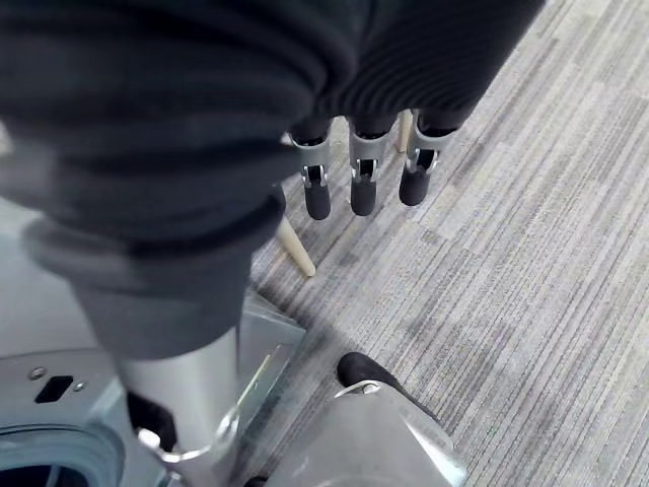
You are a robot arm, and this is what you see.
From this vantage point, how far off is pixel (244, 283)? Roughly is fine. 7 centimetres
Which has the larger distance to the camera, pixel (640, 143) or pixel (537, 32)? Pixel (537, 32)
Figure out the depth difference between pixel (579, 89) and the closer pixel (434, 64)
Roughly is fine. 52 centimetres
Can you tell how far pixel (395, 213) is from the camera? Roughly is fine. 59 centimetres
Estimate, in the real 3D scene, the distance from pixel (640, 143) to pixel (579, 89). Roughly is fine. 14 centimetres
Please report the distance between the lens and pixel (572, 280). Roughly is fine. 51 centimetres
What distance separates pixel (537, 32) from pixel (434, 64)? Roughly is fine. 84 centimetres
